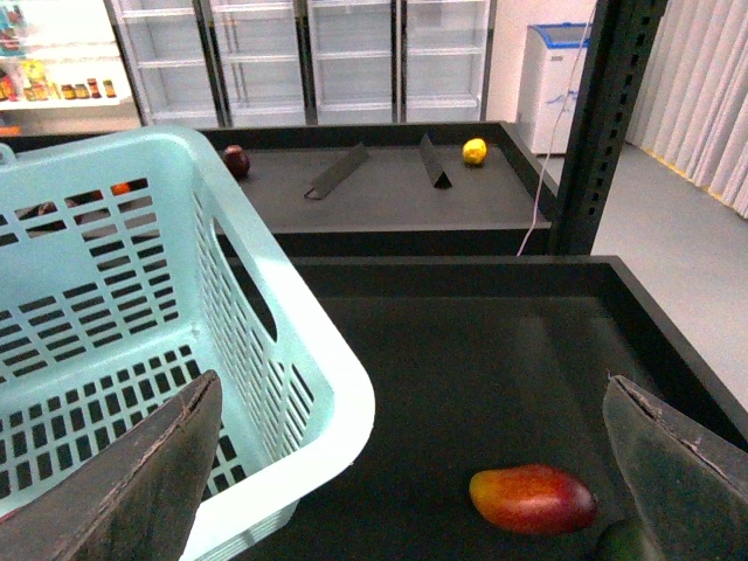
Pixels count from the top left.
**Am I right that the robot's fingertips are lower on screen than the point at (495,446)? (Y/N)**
N

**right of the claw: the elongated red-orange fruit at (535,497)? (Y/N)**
Y

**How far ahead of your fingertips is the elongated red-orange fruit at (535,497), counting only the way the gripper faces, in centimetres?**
About 21.8 cm

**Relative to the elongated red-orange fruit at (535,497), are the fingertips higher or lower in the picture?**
Higher

